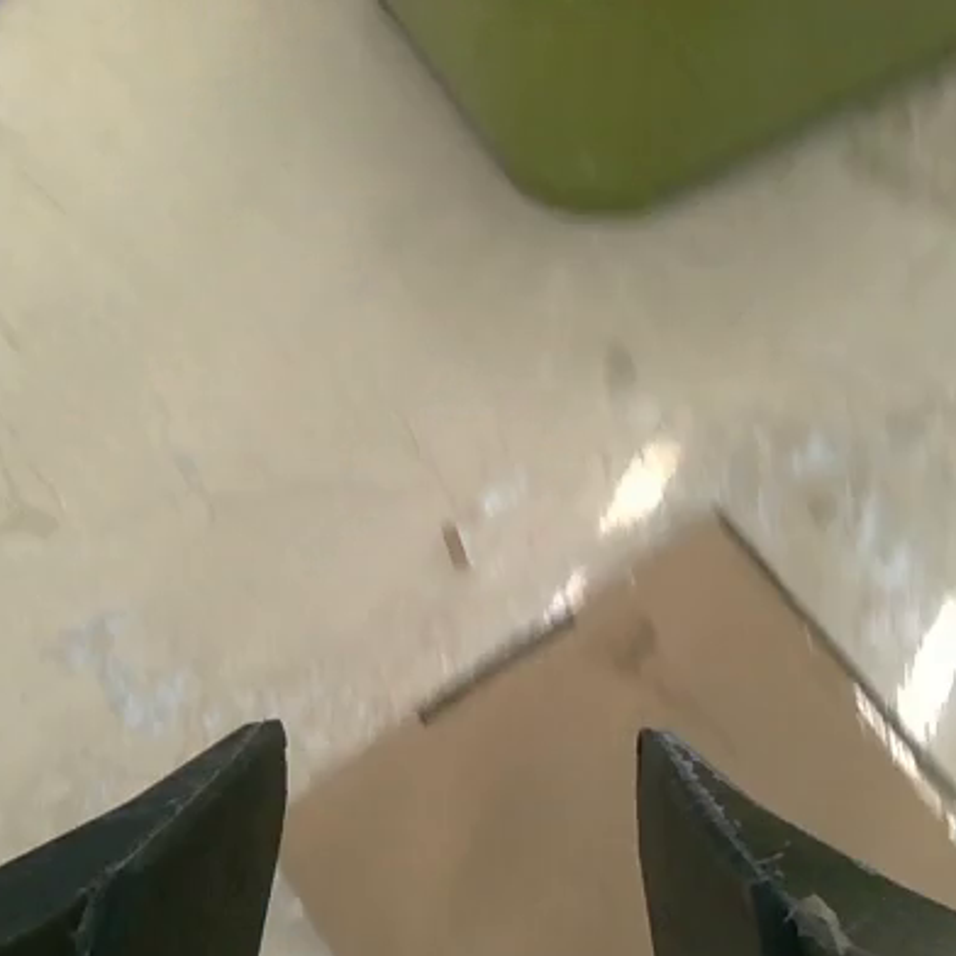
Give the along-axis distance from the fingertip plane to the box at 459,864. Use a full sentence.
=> The approach depth from the fingertips to the box at 459,864 is about 0.049 meters.
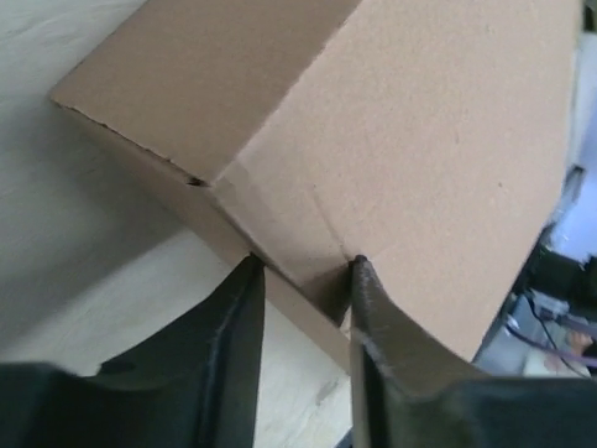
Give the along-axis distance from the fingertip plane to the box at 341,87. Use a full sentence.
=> The approach depth from the fingertips to the box at 341,87 is about 0.007 meters.
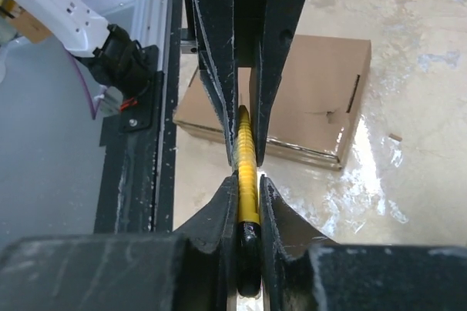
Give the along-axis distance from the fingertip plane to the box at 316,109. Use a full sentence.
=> The approach depth from the fingertips to the box at 316,109 is about 0.218 meters.
